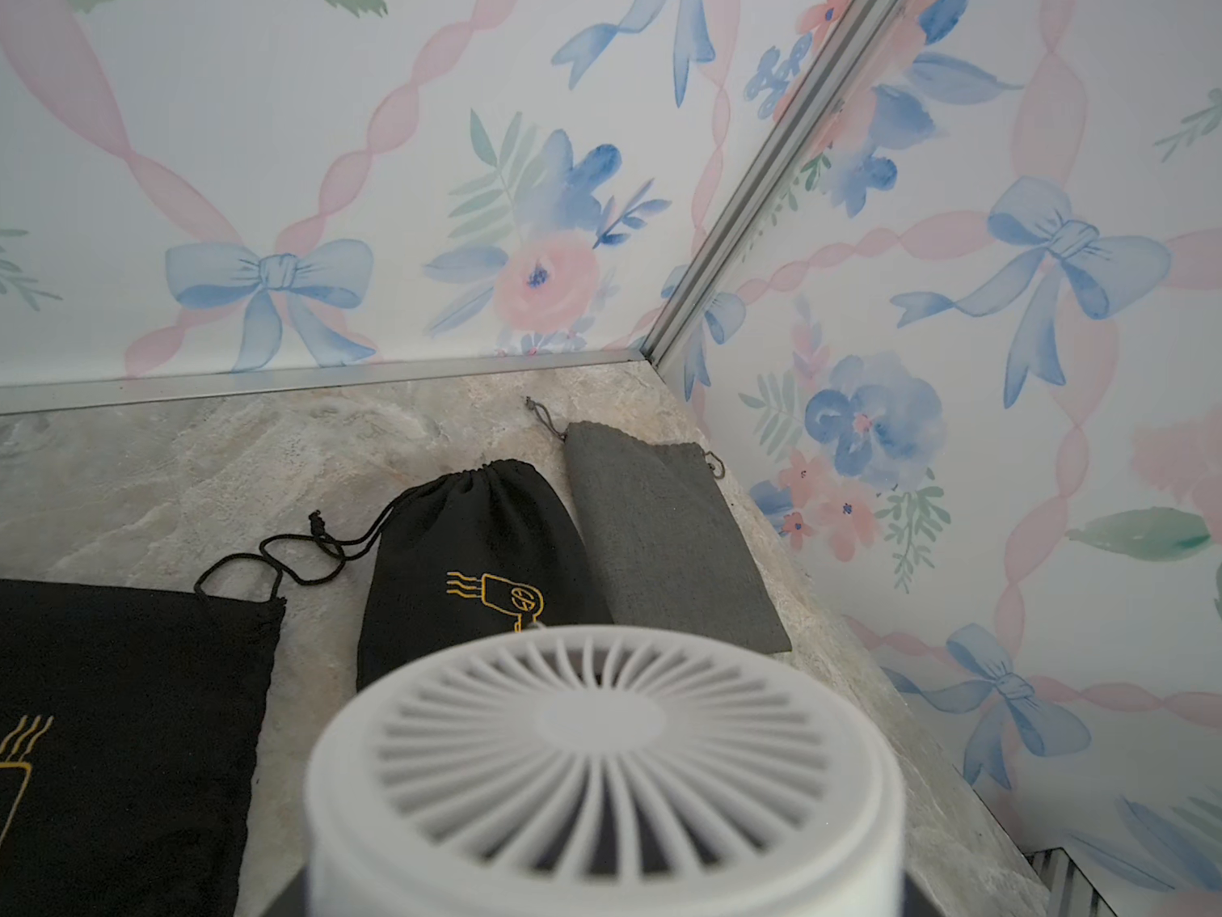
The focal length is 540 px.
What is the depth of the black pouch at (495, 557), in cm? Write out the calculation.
True size ≈ 13.9 cm
Edges: (370, 591), (578, 535)
Size in pixels = √((578 − 370)² + (591 − 535)²) = 215 px
Distance from the camera = focal length × true size / size in pixels = 540 × 13.9 / 215 = 34.9 cm
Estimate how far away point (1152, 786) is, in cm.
51.2
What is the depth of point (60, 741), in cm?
26.2
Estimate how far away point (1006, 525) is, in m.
0.550
